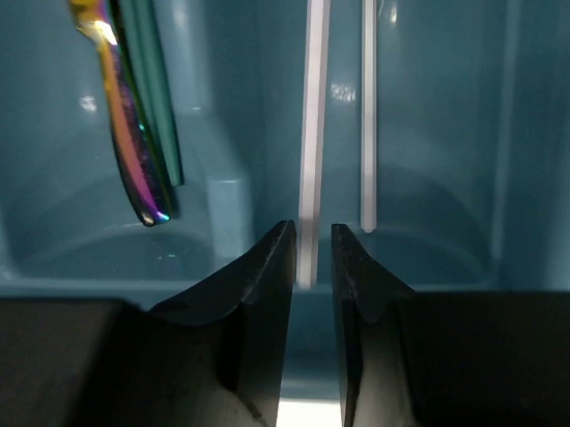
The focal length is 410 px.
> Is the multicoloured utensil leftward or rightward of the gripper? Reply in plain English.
Left, I think.
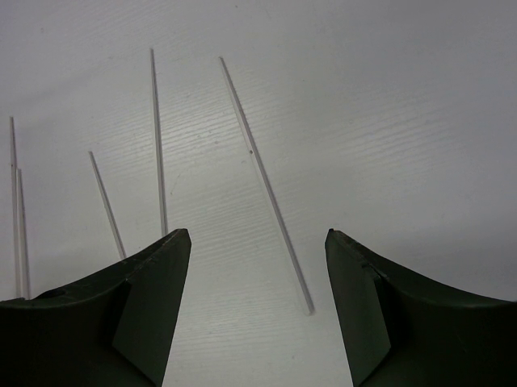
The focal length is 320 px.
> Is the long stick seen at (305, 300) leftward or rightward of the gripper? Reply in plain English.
Right, I think.
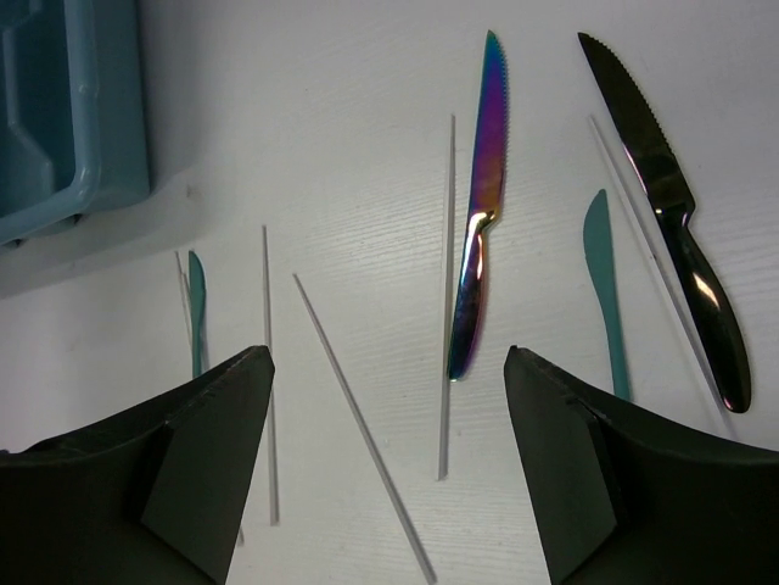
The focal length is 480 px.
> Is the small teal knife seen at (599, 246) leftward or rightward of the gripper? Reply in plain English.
Right, I think.
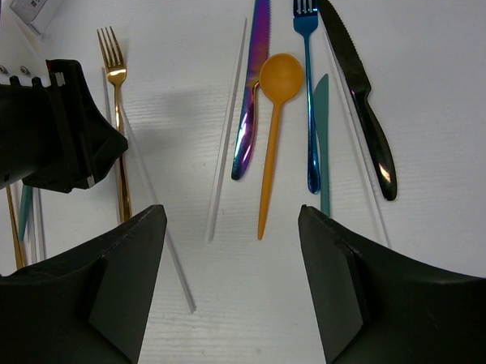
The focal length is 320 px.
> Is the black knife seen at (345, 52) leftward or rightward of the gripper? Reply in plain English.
Right, I think.
